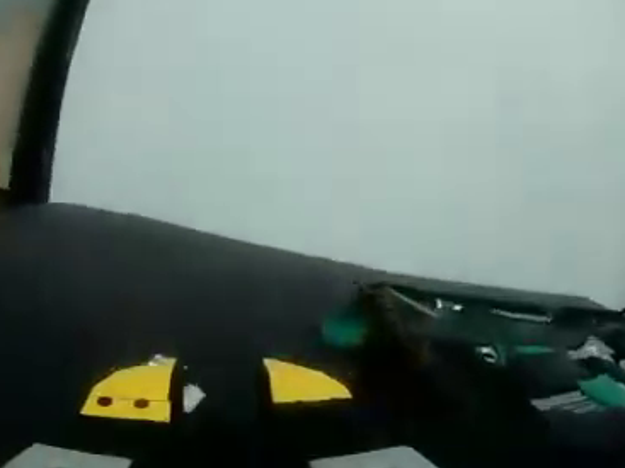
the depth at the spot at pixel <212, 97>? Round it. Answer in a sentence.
Measured from the camera, the spot at pixel <212, 97> is 52 cm away.

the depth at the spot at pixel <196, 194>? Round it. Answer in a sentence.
Measured from the camera, the spot at pixel <196, 194> is 55 cm away.

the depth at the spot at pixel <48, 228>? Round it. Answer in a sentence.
Measured from the camera, the spot at pixel <48, 228> is 35 cm away.

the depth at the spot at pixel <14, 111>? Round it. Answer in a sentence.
Measured from the camera, the spot at pixel <14, 111> is 40 cm away.

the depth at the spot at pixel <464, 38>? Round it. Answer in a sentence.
Measured from the camera, the spot at pixel <464, 38> is 56 cm away.

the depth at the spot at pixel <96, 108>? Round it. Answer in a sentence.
Measured from the camera, the spot at pixel <96, 108> is 49 cm away.

